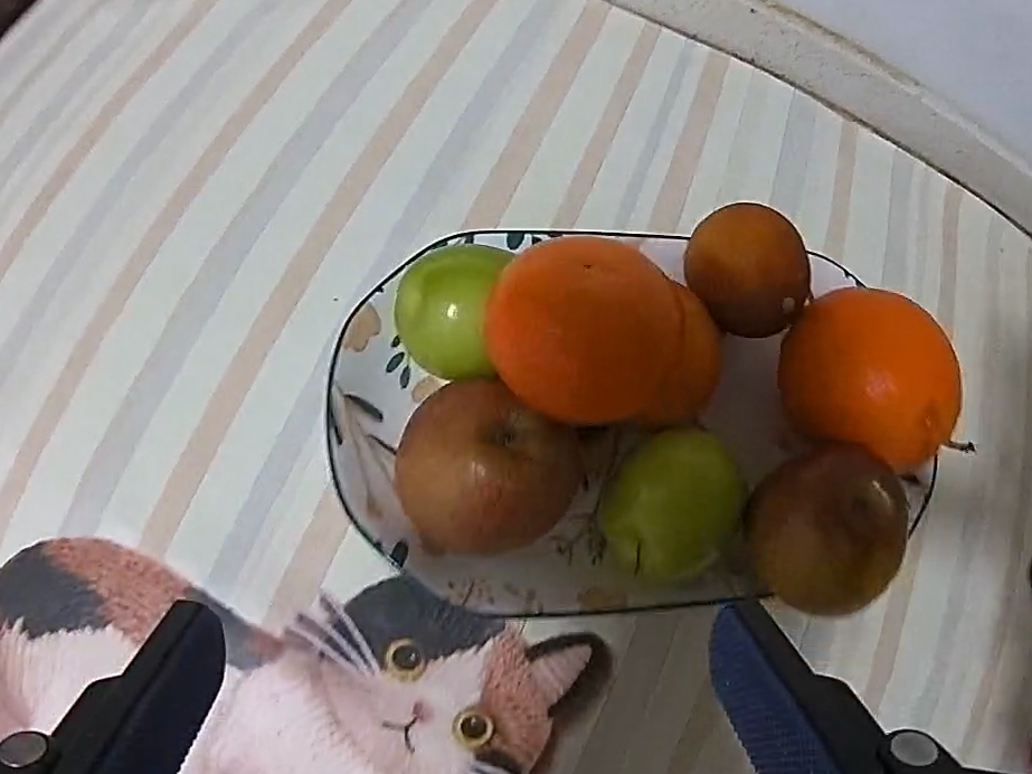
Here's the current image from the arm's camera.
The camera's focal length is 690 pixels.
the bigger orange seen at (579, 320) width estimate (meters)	0.060
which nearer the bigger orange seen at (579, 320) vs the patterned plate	bigger orange
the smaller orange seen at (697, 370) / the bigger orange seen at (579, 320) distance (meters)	0.075
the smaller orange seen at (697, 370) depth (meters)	0.245
